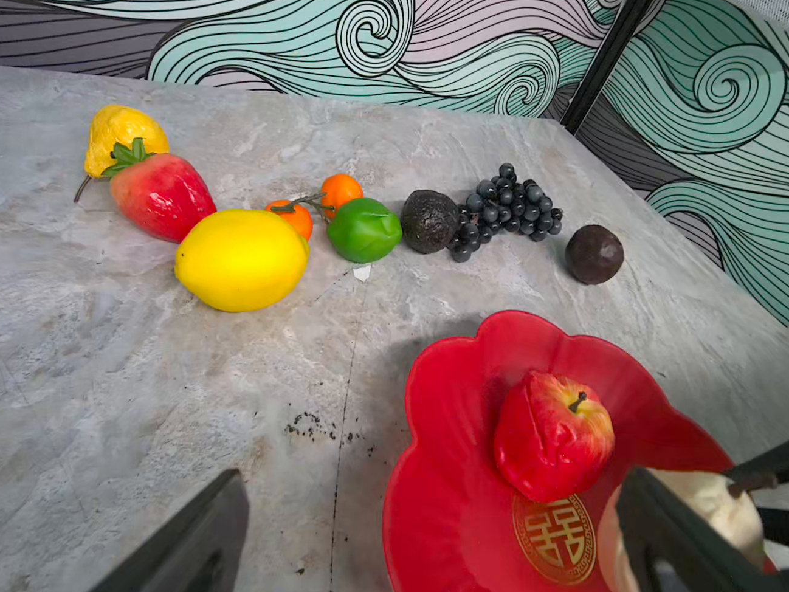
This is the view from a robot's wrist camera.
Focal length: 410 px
Does moving the lemon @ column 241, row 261 to the image centre require decreasing its x-coordinate?
no
Which border of the frame, right or left, lies furthest from the lemon?
right
